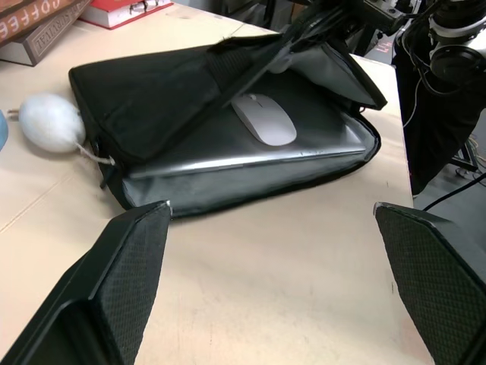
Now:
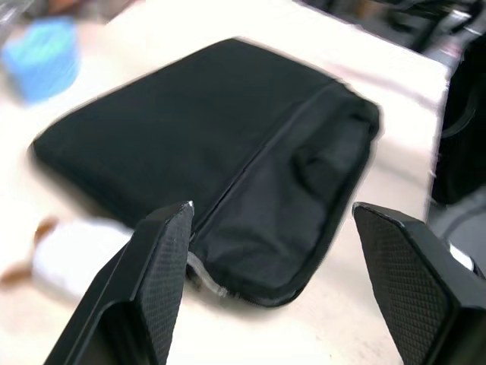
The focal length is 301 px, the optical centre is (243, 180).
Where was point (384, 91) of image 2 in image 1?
hidden
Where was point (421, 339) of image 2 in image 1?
on the gripper
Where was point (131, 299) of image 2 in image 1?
on the gripper
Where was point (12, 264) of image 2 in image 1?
out of view
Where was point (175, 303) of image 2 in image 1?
on the gripper
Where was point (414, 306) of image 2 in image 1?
on the gripper
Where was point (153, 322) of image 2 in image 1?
on the gripper
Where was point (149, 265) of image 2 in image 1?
on the gripper
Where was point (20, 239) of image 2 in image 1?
out of view
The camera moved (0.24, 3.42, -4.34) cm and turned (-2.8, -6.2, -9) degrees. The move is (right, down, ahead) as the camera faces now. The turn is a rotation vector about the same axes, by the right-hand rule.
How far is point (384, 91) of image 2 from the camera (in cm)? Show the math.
Same point in image 1: hidden, so can't triangulate
Depth by eye ≈ 50.4 cm
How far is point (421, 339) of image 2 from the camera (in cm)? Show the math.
Same point in image 1: it moves with the camera, so can't triangulate
Depth by eye ≈ 6.5 cm
